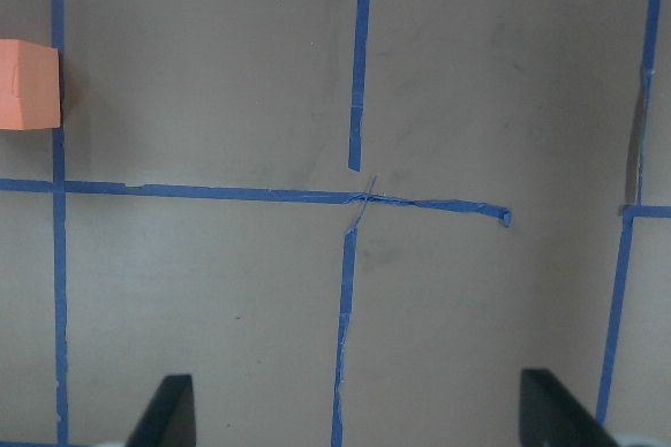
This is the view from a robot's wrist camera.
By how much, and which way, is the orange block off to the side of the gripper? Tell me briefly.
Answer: Just about 9.2 inches left.
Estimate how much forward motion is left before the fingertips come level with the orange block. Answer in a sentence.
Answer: The orange block is 8.8 inches ahead.
